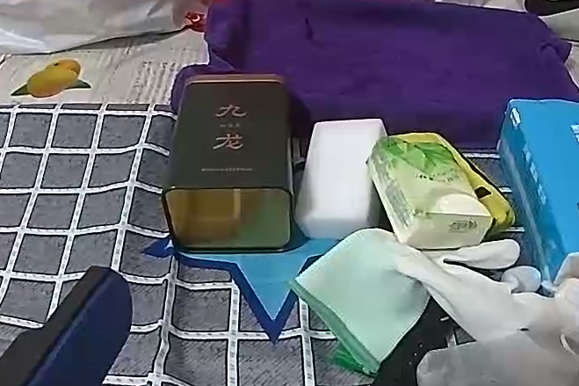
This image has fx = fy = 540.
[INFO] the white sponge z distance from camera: 35.0 centimeters
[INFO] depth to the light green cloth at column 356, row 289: 28.7 centimeters
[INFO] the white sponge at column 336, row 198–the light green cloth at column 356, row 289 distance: 7.7 centimeters
